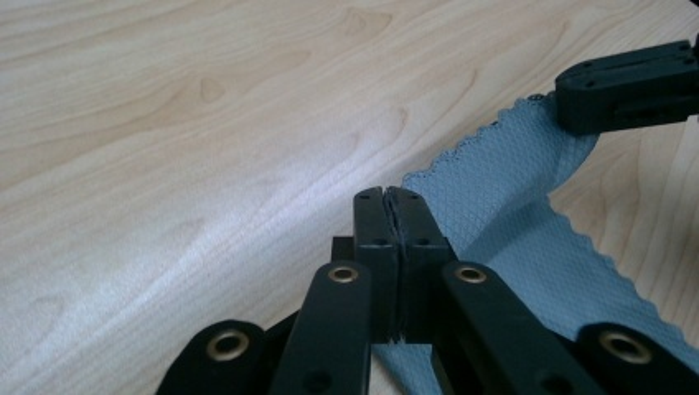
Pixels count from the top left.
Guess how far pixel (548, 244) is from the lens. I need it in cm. The camera is 15.2 cm from pixel (548, 244).
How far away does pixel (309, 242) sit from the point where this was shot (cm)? I'd estimate 14.8 cm.
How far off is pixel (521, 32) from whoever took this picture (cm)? Close to 24.8 cm.
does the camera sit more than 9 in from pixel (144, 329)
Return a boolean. False
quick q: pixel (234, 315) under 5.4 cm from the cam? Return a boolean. False
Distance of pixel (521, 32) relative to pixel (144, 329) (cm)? About 28.1 cm.
